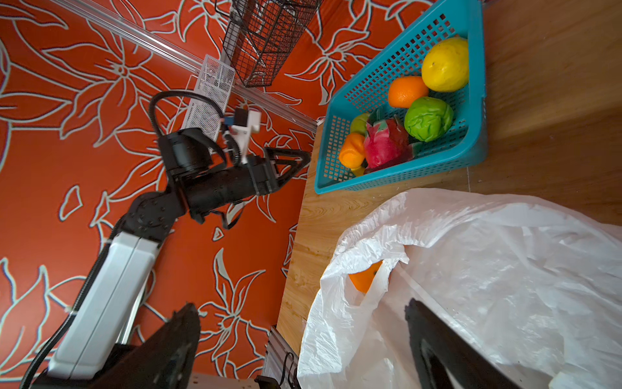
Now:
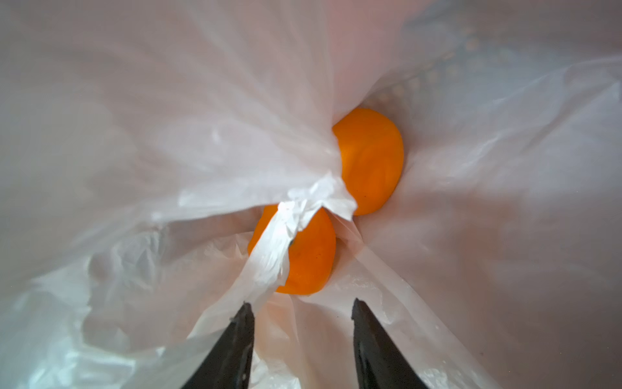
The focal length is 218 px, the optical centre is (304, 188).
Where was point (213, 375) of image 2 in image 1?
on the gripper
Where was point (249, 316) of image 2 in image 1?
on the gripper
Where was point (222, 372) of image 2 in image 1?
on the gripper
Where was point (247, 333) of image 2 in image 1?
on the gripper
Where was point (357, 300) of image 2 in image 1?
on the gripper
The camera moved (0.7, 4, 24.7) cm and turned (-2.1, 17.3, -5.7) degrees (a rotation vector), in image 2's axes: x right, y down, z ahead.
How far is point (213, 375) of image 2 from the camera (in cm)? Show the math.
Match in image 1: it moves with the camera, so can't triangulate
Depth ≈ 5.9 cm
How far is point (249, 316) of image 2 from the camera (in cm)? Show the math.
Match in image 1: it moves with the camera, so can't triangulate
Depth ≈ 8.6 cm
